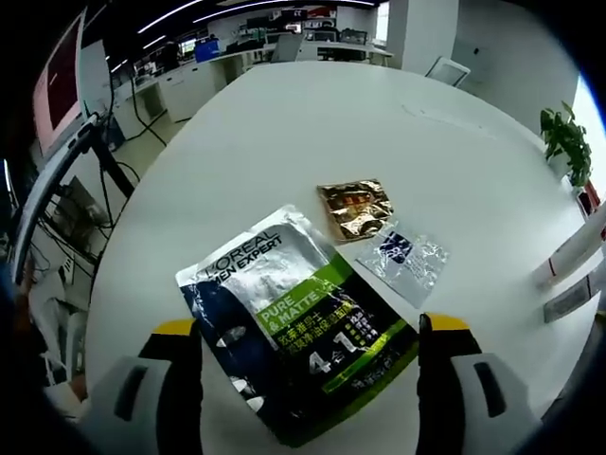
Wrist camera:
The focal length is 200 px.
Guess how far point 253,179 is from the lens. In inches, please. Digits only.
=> 7.9
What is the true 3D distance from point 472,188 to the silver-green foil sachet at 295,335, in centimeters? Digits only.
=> 26.6
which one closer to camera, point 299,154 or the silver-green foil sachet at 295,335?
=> silver-green foil sachet at 295,335
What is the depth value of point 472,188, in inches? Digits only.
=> 7.6
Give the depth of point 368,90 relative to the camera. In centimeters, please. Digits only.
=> 37.9
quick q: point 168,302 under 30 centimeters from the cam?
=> Yes.
